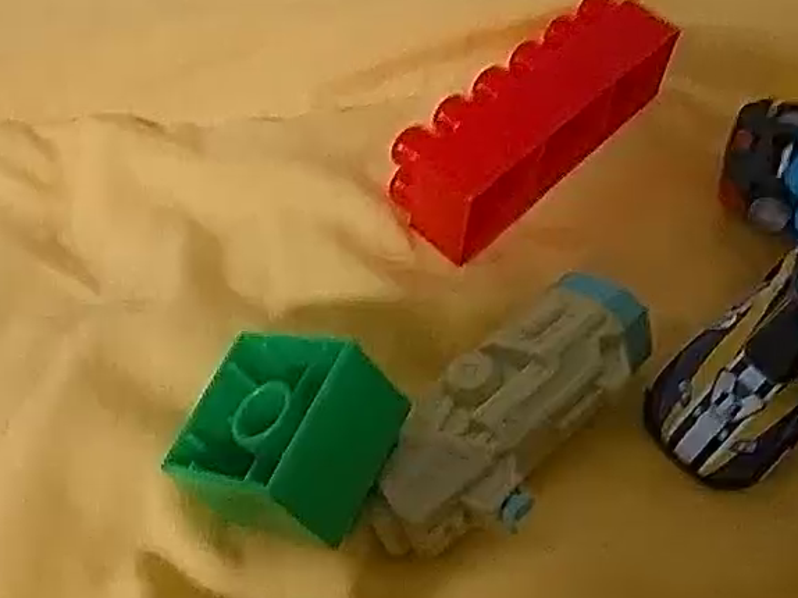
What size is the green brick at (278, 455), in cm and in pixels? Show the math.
Actual span ≈ 3.6 cm
Opposite edges: (242, 525), (340, 338)
Span in pixels = √((340 − 242)² + (525 − 338)²) = 211 px
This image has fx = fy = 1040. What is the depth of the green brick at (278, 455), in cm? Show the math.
Distance from the camera = focal length × actual span / span in pixels = 1040 × 3.6 / 211 = 17.7 cm
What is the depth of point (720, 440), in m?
0.195
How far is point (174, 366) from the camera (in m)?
0.194
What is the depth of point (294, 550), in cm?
18.2
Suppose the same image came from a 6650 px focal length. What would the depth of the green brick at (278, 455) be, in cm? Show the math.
Distance from the camera = focal length × actual span / span in pixels = 6650 × 3.6 / 211 = 113.5 cm
